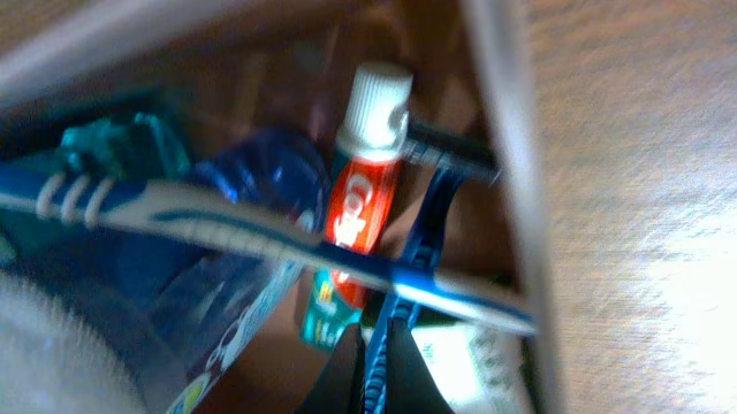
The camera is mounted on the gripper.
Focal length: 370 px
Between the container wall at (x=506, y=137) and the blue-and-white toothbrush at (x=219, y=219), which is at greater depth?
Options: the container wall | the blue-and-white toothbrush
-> the container wall
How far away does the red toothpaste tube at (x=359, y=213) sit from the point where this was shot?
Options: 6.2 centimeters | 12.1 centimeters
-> 12.1 centimeters
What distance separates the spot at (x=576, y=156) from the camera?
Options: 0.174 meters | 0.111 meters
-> 0.111 meters
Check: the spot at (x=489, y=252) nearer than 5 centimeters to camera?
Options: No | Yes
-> No
